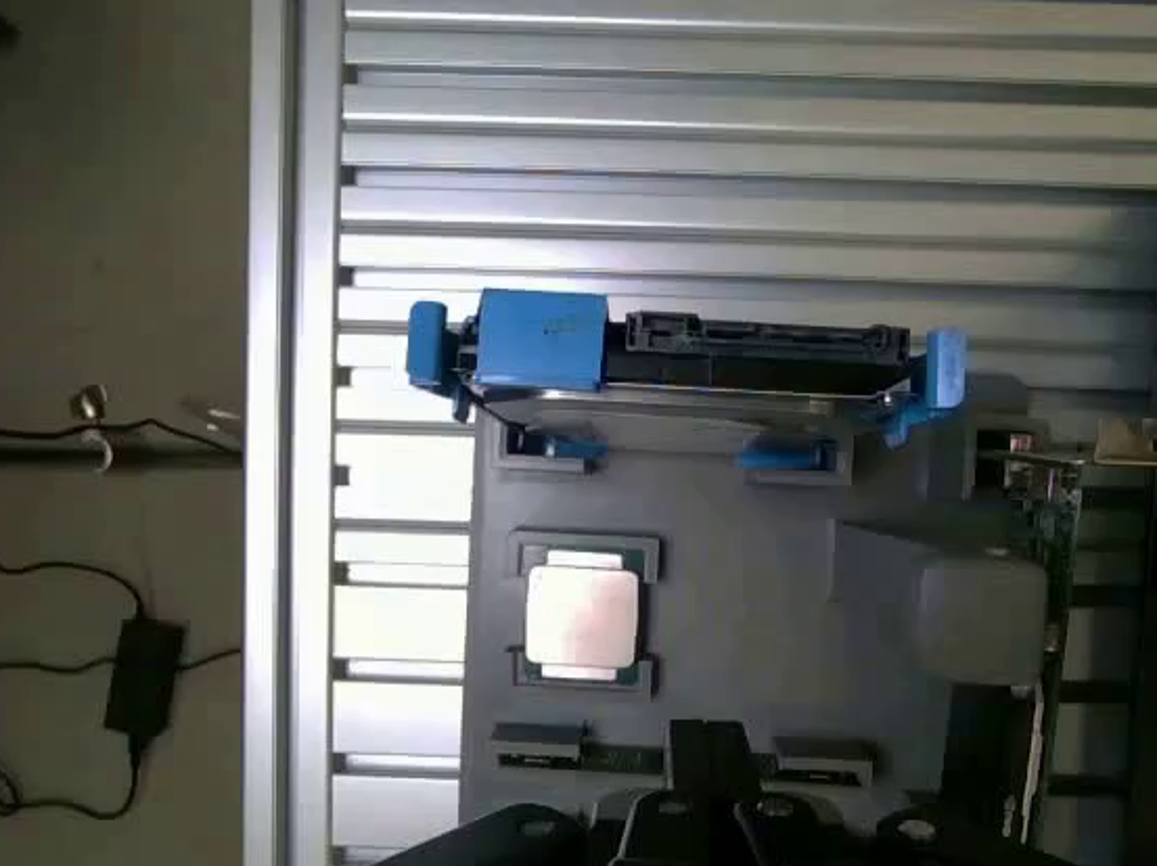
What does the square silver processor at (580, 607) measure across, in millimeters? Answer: About 41mm across.
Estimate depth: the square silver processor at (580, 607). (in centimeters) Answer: It's 31.4cm away.
